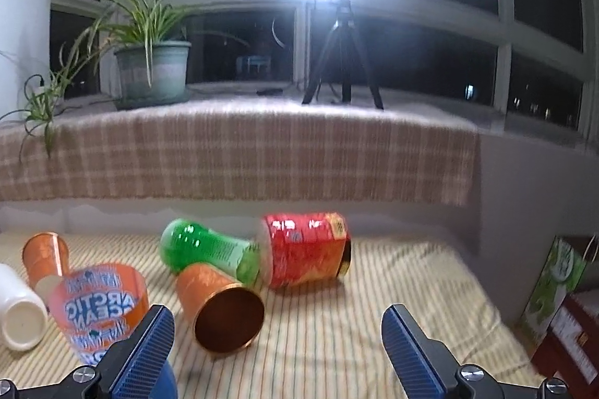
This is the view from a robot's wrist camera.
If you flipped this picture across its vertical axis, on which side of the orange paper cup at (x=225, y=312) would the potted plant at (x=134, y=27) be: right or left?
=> right
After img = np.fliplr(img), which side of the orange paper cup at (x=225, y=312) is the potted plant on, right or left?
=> right
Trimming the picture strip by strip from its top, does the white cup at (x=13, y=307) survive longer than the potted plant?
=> yes
